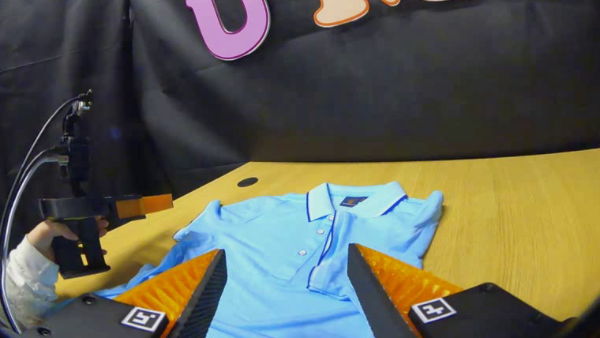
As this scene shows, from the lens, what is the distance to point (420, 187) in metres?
0.402

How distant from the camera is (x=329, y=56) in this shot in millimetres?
475

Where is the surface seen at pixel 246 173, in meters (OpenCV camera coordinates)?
(-0.143, 0.015, 0.672)

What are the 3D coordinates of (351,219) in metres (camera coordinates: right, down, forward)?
(0.071, 0.079, 0.339)

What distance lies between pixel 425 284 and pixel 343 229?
22.4 centimetres

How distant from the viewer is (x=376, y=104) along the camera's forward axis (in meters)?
0.485

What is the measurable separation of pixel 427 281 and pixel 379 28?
0.481 metres

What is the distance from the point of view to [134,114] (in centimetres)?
80.8

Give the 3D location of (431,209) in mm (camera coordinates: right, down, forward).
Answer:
(166, 62, 286)

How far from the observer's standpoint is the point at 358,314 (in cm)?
19.8

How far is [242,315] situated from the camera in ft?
0.728

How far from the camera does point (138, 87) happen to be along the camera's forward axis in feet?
2.600

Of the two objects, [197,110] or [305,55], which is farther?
[197,110]

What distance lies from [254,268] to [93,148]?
0.783 metres

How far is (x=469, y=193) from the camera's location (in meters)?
0.333

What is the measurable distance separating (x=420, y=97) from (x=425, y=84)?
3.2cm

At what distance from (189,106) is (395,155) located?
629 millimetres

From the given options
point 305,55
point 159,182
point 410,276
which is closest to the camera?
point 410,276

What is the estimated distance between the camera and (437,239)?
27.0 cm

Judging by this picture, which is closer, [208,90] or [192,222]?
[192,222]

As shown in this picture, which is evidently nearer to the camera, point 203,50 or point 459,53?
point 459,53

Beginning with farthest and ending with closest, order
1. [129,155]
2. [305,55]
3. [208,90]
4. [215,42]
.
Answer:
[129,155] → [208,90] → [215,42] → [305,55]

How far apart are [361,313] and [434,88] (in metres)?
0.434
